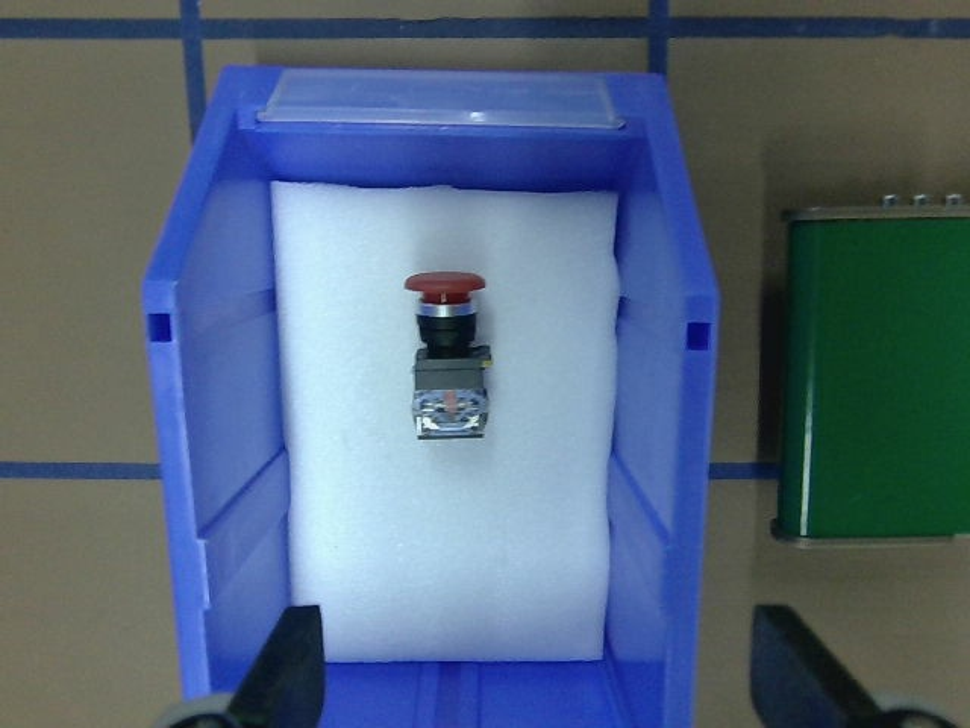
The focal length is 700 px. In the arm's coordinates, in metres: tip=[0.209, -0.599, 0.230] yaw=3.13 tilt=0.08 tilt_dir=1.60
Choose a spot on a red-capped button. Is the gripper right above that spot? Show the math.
Red-capped button: at (440, 287)
Going straight down, the gripper lands at: (512, 407)
Offset right in the picture ~ -0.034 m
Offset up in the picture ~ 0.063 m
Picture right, in the arm's axes = (cos(yaw), sin(yaw)) = (cos(3.13), sin(3.13)) = (-1.000, 0.012)
Picture up, in the arm's axes = (-sin(yaw), cos(yaw)) = (-0.012, -1.000)
Move = offset right * picture right + offset up * picture up = -0.034 * (-1.000, 0.012) + 0.063 * (-0.012, -1.000) = (0.033, -0.063) m
New position = tip + move = (0.209, -0.599) + (0.033, -0.063) = (0.242, -0.662) m
Length of the move = sqrt(0.033**2 + (-0.063)**2) = 0.071 m
Lined up (within 0.02 m)? 0.071 >= 0.02, so no
